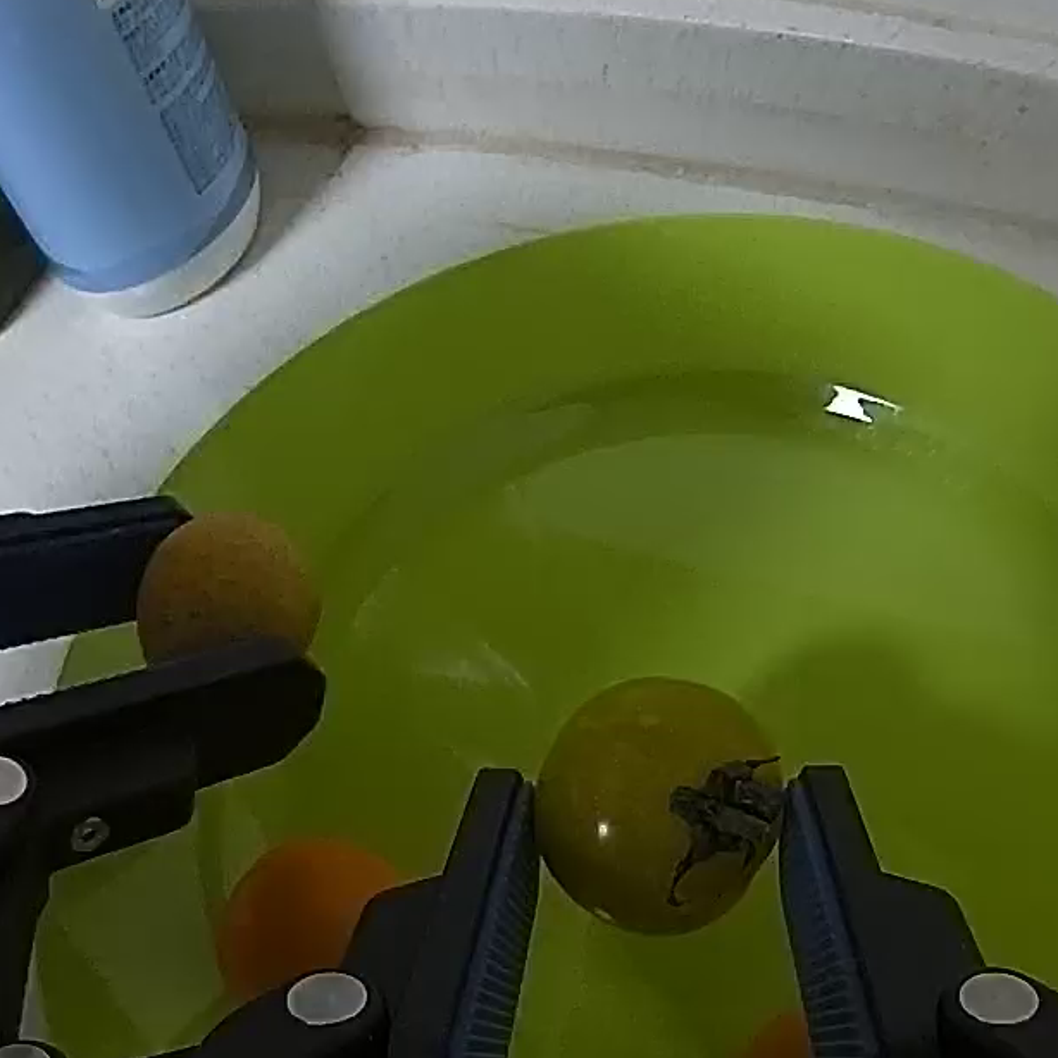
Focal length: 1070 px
Prompt: How much is the width of the yellow-green round fruit near column 657, row 791 in millimeters? A rough figure will do.
Response: Roughly 27 millimetres

Prompt: Give me the depth of the yellow-green round fruit near column 657, row 791. I need it in millimeters. A rough figure will do.
Response: Roughly 112 millimetres

